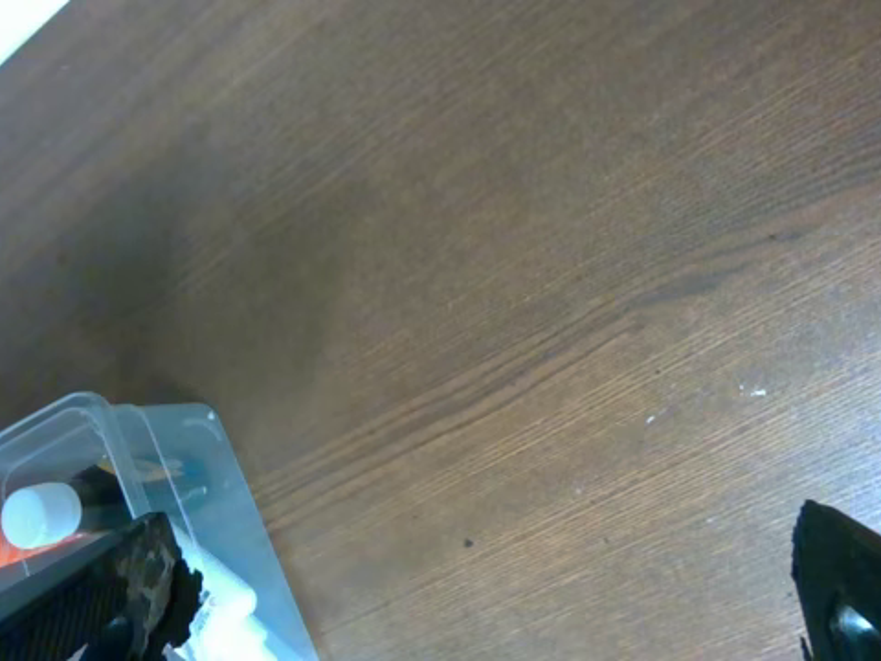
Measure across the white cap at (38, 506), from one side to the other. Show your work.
True size: about 3.0 cm
Edge pixels: (34, 485), (47, 544)
Size in pixels = sqrt((47 - 34)^2 + (544 - 485)^2) = 60 px
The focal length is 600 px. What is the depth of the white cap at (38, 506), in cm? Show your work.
Depth = focal length * true size / size in pixels = 600 * 3.0 / 60 = 30.0 cm
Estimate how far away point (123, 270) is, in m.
0.423
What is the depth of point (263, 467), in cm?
38.8
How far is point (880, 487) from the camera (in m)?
0.294
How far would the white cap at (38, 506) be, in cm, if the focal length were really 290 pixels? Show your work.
Depth = focal length * true size / size in pixels = 290 * 3.0 / 60 = 14.5 cm
